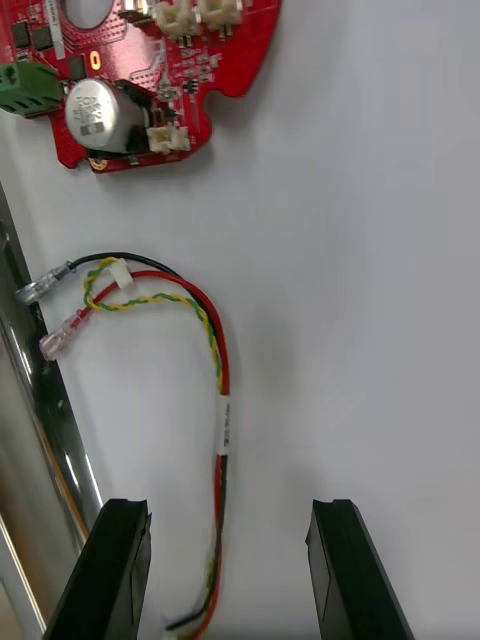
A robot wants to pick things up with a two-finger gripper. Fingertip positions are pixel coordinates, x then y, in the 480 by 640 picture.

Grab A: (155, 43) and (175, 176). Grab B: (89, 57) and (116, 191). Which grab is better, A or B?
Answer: B

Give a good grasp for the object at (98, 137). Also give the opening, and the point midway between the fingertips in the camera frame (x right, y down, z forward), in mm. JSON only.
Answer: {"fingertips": [[76, 188], [196, 45]], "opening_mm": 52, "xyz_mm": [-27, -53, 106]}

